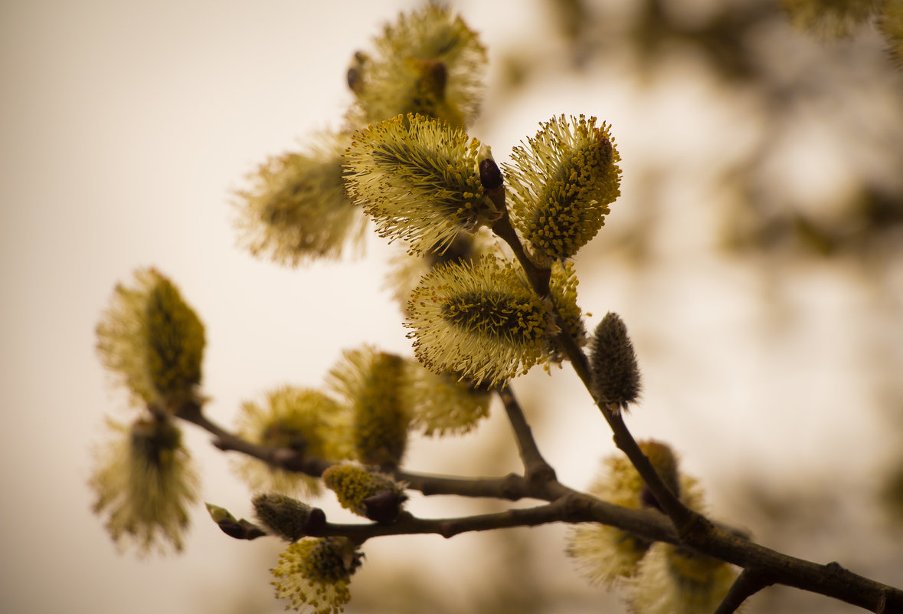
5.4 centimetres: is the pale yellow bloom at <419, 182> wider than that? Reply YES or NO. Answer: NO.
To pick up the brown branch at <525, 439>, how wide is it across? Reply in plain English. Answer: The real-world width of the brown branch at <525, 439> is close to 0.4 centimetres.
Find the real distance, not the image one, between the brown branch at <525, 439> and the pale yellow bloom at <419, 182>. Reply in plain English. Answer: The straight-line distance between the brown branch at <525, 439> and the pale yellow bloom at <419, 182> is 8.8 centimetres.
